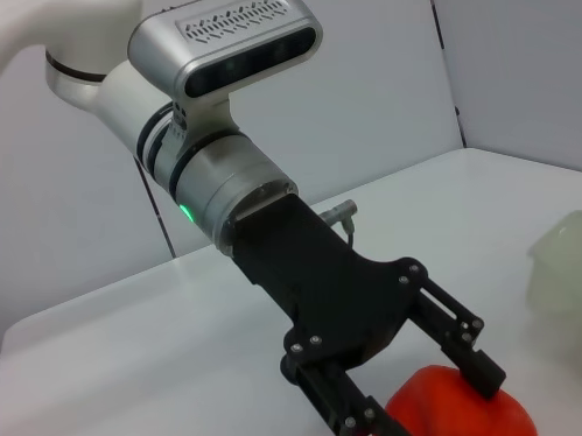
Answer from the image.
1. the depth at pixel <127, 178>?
It's 82.6cm away.
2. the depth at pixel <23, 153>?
It's 78.7cm away.
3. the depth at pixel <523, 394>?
It's 41.1cm away.
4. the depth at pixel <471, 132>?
It's 90.6cm away.
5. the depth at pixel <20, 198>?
It's 79.7cm away.
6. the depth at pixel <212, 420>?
It's 48.8cm away.
